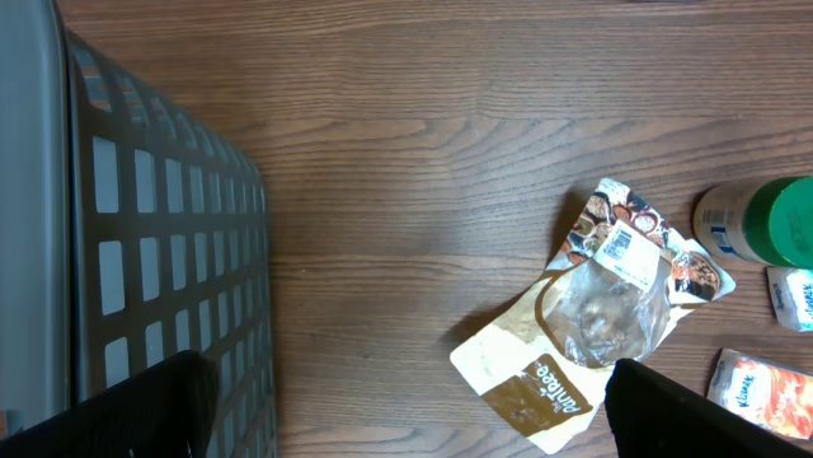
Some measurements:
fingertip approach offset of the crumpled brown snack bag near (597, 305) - 8.5 in
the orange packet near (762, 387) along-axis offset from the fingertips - 7.0 in
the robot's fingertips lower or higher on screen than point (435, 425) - higher
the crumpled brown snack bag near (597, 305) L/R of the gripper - right
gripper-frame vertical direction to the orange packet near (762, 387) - down
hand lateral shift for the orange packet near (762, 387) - right 11.7 in
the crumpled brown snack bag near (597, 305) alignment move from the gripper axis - right 6.4 in, down 5.5 in
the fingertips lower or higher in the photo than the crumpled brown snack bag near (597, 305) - lower
